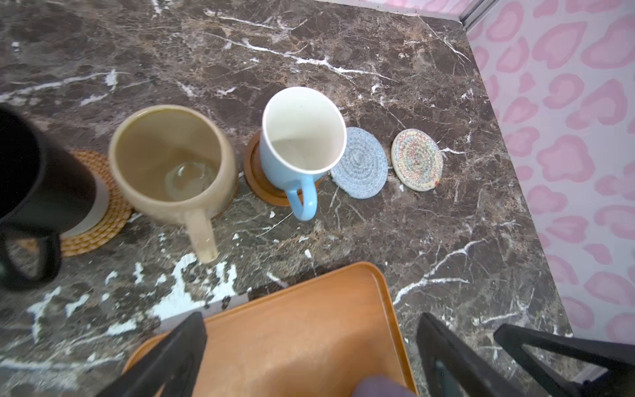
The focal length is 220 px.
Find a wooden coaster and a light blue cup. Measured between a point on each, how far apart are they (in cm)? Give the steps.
Wooden coaster: pixel (274, 196), depth ≈ 29.2 cm
Light blue cup: pixel (303, 138), depth ≈ 26.8 cm
Difference in the image plane ≈ 7.5 cm
Depth difference = 29.2 - 26.8 = 2.4 cm
Straight-line distance = sqrt(difference in the image plane^2 + depth difference^2) = sqrt(7.5^2 + 2.4^2) = 7.9 cm
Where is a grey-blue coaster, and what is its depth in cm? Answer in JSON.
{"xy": [360, 172], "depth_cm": 34.2}
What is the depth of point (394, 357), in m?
0.299
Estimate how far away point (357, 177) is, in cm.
33.9
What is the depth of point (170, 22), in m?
0.313
